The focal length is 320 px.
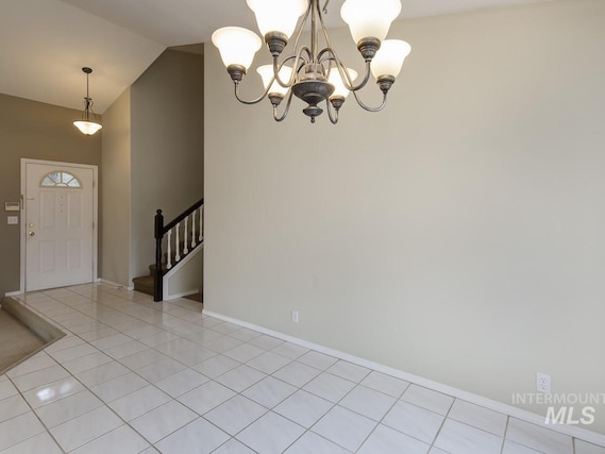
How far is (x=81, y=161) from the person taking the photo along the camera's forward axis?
535 cm

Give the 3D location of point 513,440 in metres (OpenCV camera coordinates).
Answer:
(1.30, 1.32, 1.98)

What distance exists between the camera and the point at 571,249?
205 centimetres

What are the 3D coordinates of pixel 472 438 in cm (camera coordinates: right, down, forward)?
(105, 131, 198)

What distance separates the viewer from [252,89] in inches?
138

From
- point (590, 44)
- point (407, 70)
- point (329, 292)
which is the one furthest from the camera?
point (329, 292)

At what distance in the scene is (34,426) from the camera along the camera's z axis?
1932 millimetres

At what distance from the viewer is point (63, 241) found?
5.20 metres

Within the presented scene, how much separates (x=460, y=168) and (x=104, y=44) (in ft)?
14.4

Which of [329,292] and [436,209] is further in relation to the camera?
[329,292]

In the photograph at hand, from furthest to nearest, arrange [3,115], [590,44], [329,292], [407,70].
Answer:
[3,115], [329,292], [407,70], [590,44]

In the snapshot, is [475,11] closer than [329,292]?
Yes

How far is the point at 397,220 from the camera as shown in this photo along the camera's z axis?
2617 mm

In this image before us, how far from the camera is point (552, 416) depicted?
2.11 meters

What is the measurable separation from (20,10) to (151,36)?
1258 millimetres

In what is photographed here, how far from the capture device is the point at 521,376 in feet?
7.24

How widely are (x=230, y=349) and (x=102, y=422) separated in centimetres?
124

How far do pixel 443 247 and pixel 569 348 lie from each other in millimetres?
962

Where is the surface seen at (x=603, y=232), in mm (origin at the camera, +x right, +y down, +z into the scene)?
(1833, 32, 1970)

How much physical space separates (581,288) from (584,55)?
1.45 metres

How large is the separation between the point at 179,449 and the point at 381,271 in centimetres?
189

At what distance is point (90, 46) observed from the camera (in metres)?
3.89

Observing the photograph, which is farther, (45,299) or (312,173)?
(45,299)
